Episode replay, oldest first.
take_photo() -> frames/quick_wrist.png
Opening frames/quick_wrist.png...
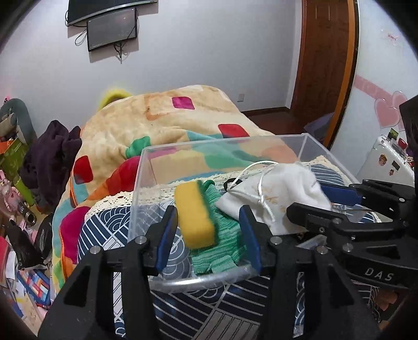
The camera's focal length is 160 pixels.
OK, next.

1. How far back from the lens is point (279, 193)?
around 5.1 in
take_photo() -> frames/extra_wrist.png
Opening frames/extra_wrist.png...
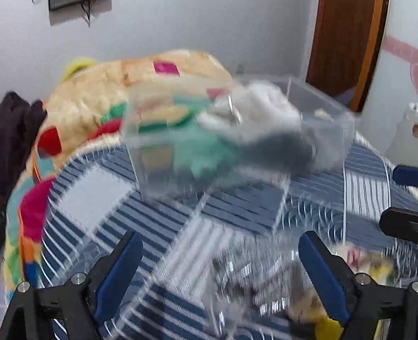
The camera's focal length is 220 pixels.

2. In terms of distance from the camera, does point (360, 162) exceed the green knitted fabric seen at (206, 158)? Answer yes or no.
yes
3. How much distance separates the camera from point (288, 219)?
around 7.8 in
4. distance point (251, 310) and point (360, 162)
around 10.2 in
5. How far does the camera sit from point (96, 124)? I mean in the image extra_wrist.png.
around 20.7 in
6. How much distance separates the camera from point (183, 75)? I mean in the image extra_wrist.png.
around 27.6 in
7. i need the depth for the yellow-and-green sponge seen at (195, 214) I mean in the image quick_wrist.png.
around 5.1 in
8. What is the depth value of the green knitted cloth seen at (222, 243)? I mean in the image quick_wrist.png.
around 5.5 in
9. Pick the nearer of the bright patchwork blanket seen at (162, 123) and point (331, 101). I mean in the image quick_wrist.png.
the bright patchwork blanket seen at (162, 123)
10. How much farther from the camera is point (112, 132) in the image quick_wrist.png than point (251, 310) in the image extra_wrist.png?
13.6 in
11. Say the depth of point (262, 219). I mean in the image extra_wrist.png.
around 7.8 in
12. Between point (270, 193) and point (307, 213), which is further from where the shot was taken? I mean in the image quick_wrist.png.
point (270, 193)
